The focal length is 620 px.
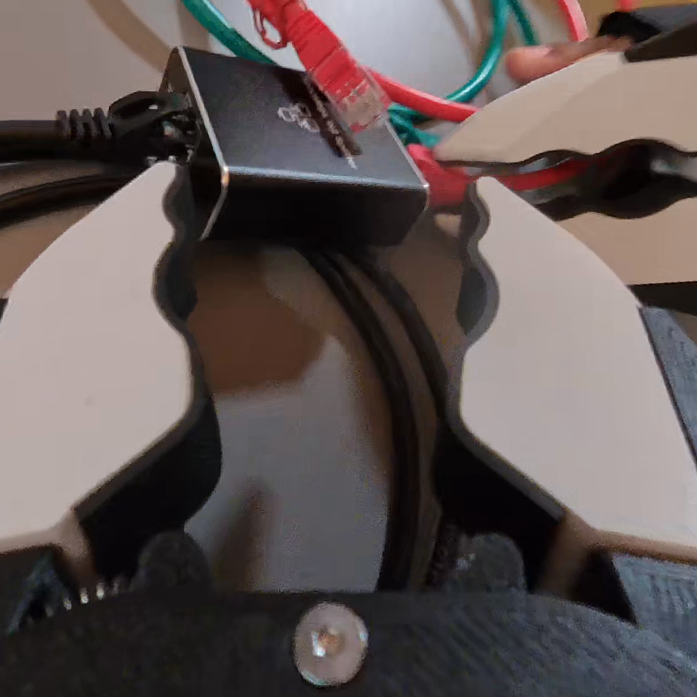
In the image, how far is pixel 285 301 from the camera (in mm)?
169

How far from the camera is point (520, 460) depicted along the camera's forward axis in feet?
0.238

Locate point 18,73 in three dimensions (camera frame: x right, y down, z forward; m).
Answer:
(-0.082, -0.069, 0.142)

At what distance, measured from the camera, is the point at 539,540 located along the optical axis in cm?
7.2

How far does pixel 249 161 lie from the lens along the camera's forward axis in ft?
0.418

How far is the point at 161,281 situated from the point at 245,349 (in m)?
0.066

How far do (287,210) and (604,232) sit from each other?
0.095m

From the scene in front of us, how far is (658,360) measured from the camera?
8.3 cm

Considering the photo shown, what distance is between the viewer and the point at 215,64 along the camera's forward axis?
14.0 cm

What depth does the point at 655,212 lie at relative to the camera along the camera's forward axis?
0.173m

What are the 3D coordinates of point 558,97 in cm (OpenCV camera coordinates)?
(5.8, -6.9, 15.9)

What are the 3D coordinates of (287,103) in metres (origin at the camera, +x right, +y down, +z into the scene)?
(-0.015, -0.062, 0.145)

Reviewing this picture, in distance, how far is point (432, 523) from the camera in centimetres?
17.8

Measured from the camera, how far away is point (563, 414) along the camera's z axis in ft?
0.253
